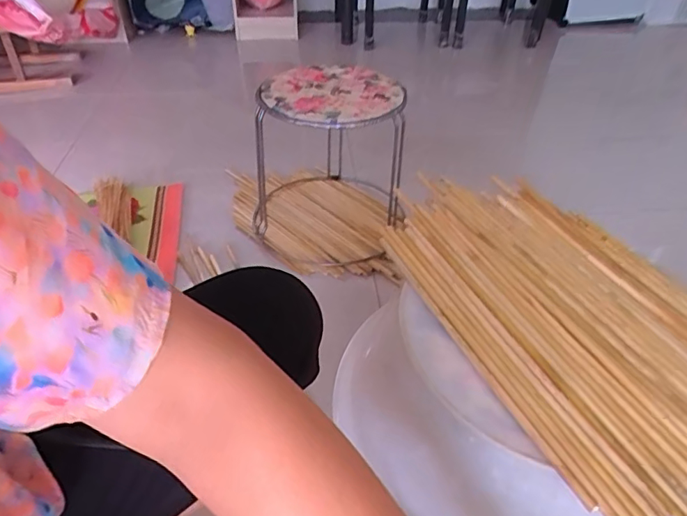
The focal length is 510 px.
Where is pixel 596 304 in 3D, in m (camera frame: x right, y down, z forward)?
(0.271, 0.050, 0.543)

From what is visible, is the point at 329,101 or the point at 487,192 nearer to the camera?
the point at 487,192

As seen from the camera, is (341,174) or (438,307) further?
(341,174)

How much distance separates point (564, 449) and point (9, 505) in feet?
1.269

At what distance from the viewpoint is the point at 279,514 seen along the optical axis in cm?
25.2

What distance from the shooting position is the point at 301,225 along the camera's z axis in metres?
1.209

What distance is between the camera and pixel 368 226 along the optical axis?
1.195 m

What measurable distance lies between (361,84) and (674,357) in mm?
813

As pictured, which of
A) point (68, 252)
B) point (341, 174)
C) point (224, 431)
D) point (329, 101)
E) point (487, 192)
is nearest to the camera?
point (68, 252)

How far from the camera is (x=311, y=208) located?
1.269 m

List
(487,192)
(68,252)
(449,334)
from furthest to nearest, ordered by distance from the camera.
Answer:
(487,192), (449,334), (68,252)

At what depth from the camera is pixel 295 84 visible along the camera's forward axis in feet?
3.425

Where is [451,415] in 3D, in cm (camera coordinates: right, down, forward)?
(9.4, 13.9, 44.4)

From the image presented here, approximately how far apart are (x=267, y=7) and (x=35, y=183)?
2.451 m

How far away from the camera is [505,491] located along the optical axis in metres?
0.432

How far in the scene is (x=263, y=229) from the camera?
3.799 ft

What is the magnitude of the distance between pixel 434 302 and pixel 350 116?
480 mm

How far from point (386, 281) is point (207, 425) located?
85.8cm

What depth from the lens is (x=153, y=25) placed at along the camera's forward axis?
2193 mm

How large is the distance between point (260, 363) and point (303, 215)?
990 mm

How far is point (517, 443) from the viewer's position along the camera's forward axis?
0.426 metres

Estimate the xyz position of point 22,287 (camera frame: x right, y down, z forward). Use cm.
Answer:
(-12.0, 1.1, 19.0)

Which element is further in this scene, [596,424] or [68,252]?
[596,424]
